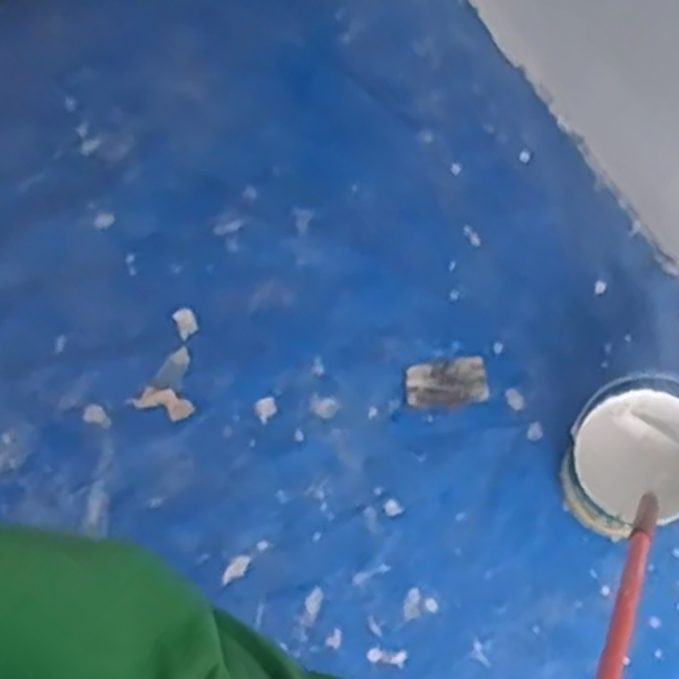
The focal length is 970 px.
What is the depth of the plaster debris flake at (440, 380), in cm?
139.2
